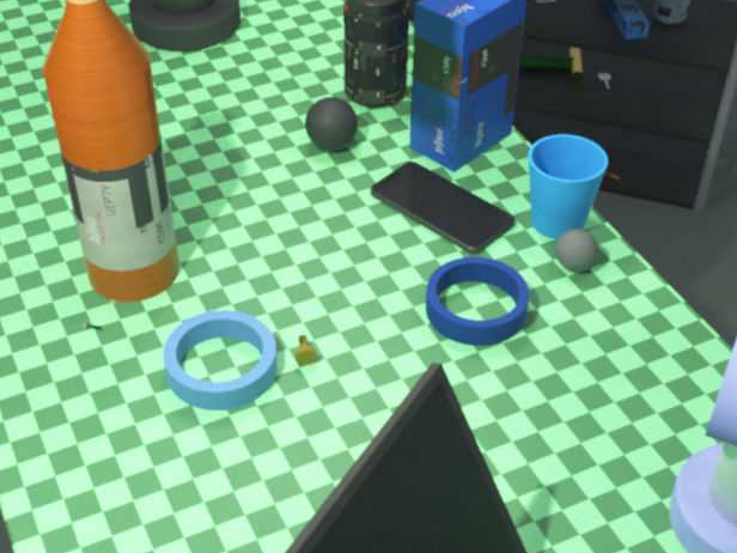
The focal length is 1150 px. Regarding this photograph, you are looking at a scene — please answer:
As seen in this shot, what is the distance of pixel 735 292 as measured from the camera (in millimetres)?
2400

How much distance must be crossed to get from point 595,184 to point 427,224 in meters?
0.167

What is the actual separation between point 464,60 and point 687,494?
477 millimetres

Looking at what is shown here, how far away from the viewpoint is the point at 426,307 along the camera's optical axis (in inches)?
41.79

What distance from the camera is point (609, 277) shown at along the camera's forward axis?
1106mm

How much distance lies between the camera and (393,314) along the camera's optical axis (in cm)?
106.7

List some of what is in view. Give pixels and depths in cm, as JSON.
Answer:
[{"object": "box", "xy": [466, 67], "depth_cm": 114.1}, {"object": "ball", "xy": [330, 123], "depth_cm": 121.1}, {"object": "cup", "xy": [564, 196], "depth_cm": 109.9}, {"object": "bolt", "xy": [304, 352], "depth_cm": 100.7}]

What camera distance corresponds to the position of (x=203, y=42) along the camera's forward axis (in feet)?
4.566

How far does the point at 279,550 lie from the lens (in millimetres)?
877

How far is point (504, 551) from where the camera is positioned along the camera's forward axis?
0.824m

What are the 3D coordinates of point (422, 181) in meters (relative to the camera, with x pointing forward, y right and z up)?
(1.199, 0.056, 0.098)

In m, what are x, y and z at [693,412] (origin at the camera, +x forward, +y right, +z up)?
(0.983, 0.274, -0.115)

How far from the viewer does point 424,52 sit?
116.3 cm
